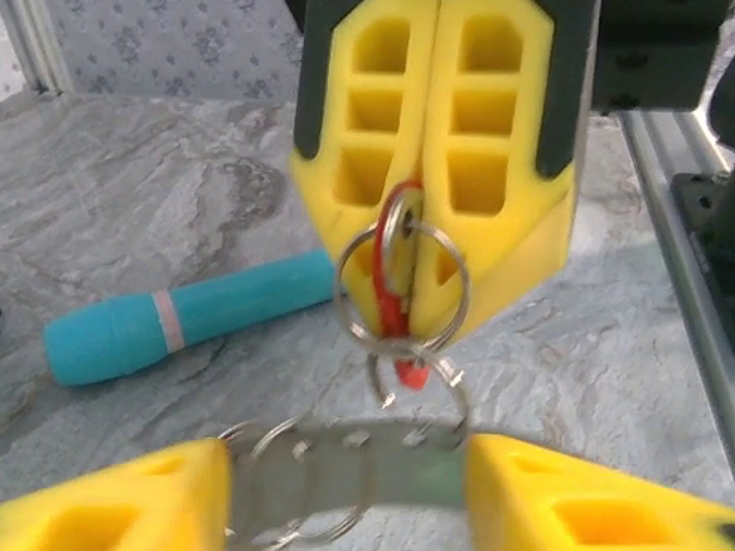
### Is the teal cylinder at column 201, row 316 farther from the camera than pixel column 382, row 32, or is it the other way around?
the teal cylinder at column 201, row 316

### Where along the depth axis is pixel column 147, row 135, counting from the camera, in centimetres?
about 58.9 centimetres

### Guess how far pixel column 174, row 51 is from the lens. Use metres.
about 0.726 metres

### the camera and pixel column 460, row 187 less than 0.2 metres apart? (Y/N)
Y

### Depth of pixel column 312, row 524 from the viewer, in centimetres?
about 26.8 centimetres

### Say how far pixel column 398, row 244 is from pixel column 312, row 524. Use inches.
about 8.1 inches

